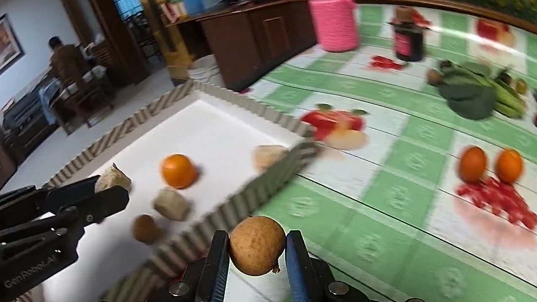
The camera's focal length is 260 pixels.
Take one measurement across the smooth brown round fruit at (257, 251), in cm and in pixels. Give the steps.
True span ≈ 2.8 cm
Edge pixels: (257, 216), (257, 276)
Span in pixels = 276 − 216 = 60 px
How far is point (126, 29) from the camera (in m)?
2.951
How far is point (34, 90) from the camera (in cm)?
315.4
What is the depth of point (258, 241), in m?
0.109
